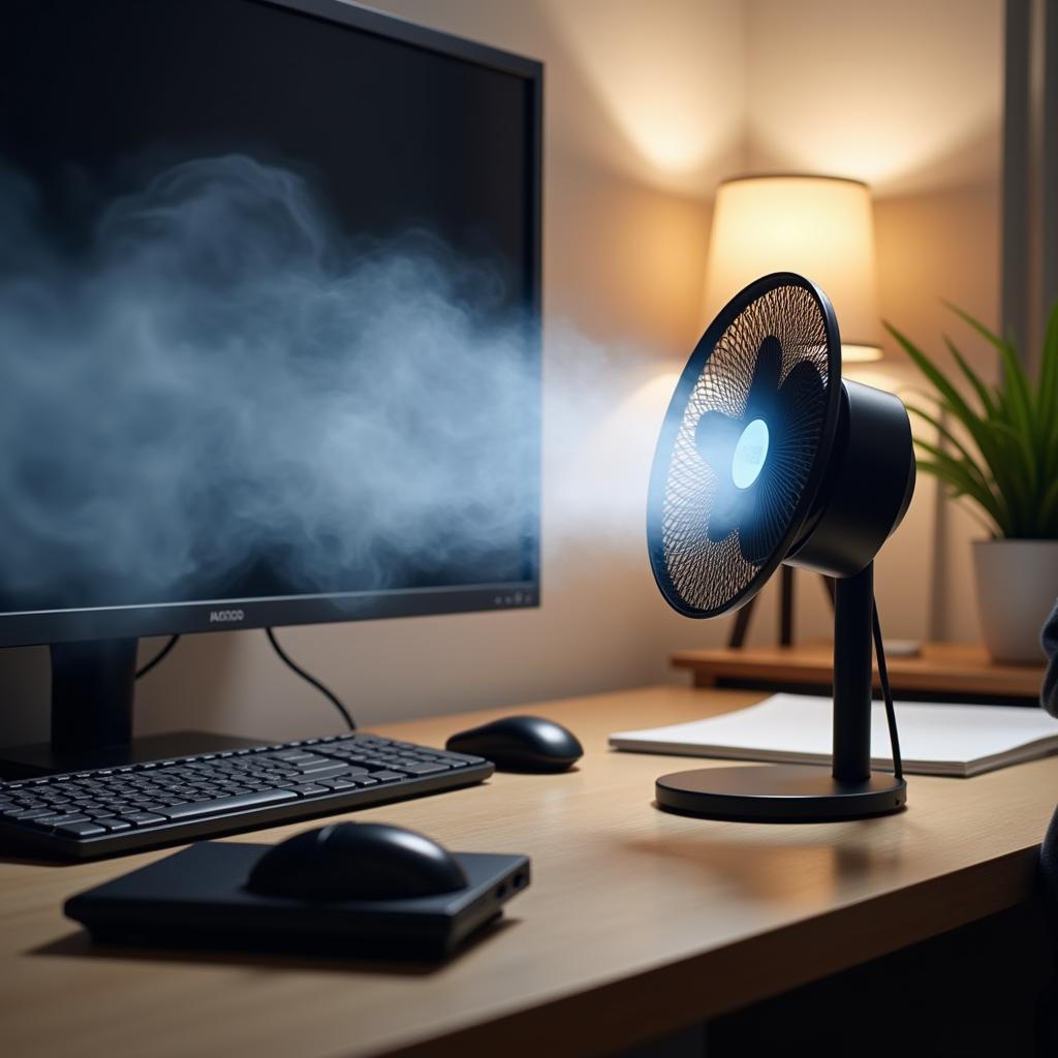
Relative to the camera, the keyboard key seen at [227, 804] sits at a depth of 1.29 metres.
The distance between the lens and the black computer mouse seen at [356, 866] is 1.08 metres.
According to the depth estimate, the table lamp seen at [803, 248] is 2.17 metres from the camera.
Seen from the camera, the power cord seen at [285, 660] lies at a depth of 1.72 metres.
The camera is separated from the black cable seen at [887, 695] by 1.45 metres.
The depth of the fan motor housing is 1.36 metres.
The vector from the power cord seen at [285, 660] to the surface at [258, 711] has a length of 0.09 metres.
